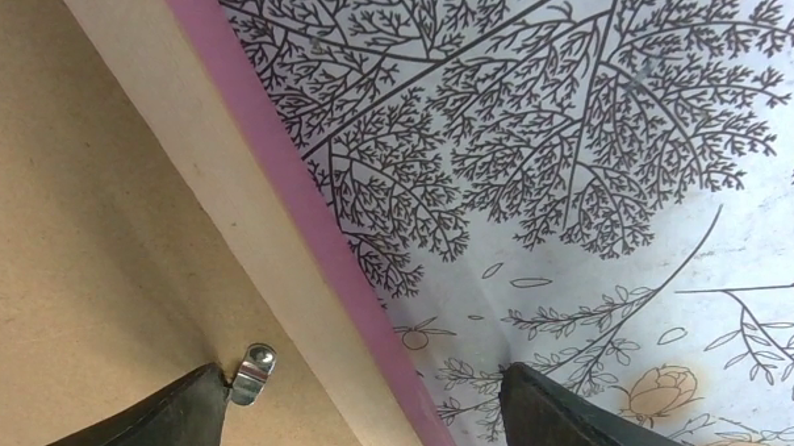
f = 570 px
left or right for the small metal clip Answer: Left
